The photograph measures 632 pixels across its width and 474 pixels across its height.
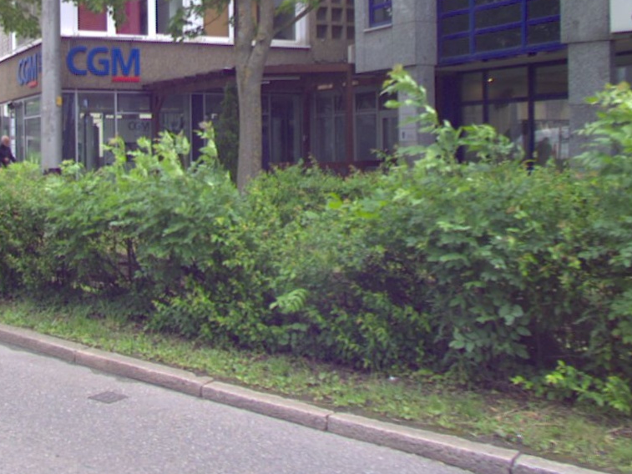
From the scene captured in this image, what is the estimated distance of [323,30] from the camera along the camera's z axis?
24.8 metres

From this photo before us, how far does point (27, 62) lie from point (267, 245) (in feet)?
61.4

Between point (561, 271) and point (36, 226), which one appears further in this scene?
point (36, 226)

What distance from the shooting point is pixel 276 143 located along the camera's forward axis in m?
25.1

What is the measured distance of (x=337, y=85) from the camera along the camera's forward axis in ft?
63.5

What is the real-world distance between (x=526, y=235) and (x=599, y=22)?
10.0 meters

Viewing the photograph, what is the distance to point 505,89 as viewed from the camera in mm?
20889

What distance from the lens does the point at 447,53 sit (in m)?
17.3

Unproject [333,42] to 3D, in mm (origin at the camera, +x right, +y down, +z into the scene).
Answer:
(520, -5700, 25391)

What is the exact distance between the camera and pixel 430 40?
683 inches

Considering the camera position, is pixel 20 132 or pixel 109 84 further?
pixel 20 132

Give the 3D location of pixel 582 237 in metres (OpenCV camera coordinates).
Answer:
(1.46, -0.02, 5.12)

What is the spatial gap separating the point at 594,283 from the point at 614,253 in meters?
0.20

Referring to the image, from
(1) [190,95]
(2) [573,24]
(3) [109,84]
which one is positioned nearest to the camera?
(2) [573,24]

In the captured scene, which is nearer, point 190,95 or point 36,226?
point 36,226

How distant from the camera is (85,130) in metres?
21.6

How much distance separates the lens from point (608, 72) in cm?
1412

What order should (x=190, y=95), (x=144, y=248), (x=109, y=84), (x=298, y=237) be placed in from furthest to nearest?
(x=109, y=84) > (x=190, y=95) > (x=144, y=248) > (x=298, y=237)

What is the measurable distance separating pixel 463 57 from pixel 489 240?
12.7 metres

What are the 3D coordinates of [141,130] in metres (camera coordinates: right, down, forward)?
(-4.83, -2.86, 22.74)

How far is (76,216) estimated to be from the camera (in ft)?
23.0

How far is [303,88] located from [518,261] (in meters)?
15.9

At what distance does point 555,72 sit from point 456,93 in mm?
2399
